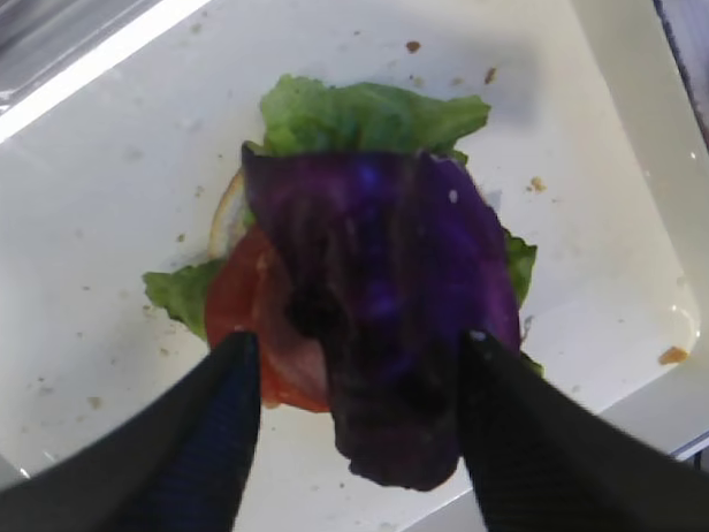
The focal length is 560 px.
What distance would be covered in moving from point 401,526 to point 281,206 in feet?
0.517

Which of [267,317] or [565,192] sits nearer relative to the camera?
[267,317]

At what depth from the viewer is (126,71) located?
15.6 centimetres

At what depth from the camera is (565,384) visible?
0.214m

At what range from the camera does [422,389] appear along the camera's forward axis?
114 mm

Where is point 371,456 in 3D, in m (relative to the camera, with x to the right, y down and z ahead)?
(0.003, 0.040, 0.120)

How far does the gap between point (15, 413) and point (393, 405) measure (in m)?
0.141

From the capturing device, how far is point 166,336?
0.185 m

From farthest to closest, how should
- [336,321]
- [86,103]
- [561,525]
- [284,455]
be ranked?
[284,455]
[86,103]
[336,321]
[561,525]

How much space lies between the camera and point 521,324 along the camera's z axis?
0.661ft

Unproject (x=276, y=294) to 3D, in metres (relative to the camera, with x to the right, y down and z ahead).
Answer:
(-0.018, 0.007, 0.131)

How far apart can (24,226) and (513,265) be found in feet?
0.466

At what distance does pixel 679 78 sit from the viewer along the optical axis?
0.513ft

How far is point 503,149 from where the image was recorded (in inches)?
7.00

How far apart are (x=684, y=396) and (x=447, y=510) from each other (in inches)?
3.87

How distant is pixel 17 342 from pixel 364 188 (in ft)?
0.429

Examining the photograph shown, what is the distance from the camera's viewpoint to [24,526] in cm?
5.5

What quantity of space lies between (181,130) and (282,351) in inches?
2.88

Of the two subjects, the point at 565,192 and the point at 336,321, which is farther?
the point at 565,192

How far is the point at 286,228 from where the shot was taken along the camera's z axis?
12.4 cm

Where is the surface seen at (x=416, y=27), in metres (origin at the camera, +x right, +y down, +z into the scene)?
(0.018, -0.069, 0.162)

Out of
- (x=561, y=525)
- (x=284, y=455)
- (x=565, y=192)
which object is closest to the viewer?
(x=561, y=525)
